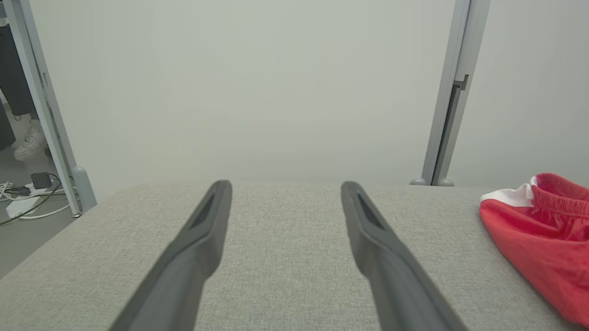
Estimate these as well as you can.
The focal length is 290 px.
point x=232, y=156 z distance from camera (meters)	0.774
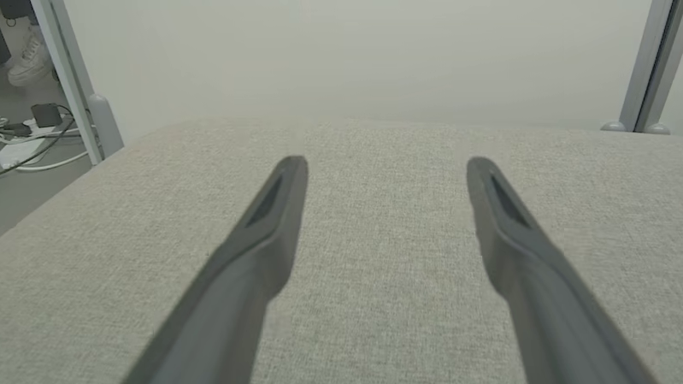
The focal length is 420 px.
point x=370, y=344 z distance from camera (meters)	0.216
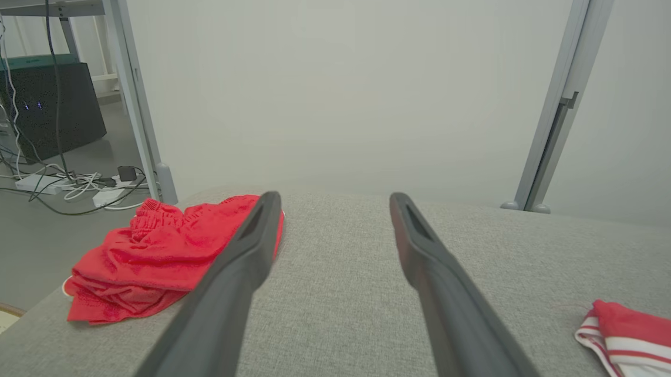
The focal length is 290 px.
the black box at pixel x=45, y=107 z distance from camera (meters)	1.276
